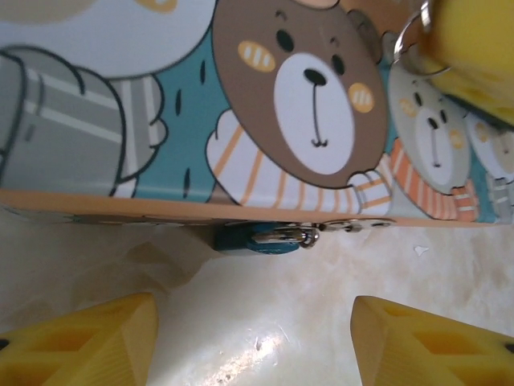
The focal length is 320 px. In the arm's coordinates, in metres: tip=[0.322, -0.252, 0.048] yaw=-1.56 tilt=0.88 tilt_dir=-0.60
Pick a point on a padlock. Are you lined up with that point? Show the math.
Padlock: pixel (255, 238)
Spot straight below the gripper: (203, 301)
Error right in the image ≈ 0.001 m
Error up in the image ≈ 0.022 m
Image right, in the arm's axes = (cos(yaw), sin(yaw)) = (cos(-1.56), sin(-1.56)) = (0.011, -1.000)
Image up, in the arm's axes = (-sin(yaw), cos(yaw)) = (1.000, 0.011)
Move = error right × image right + error up × image up = 0.001 × (0.011, -1.000) + 0.022 × (1.000, 0.011) = (0.022, -0.001) m
New position = tip + move = (0.322, -0.252) + (0.022, -0.001) = (0.344, -0.253) m
Distance to move = √(0.022² + (-0.001)²) = 0.022 m
Lined up (within 0.02 m)? 0.022 ≥ 0.02, so no
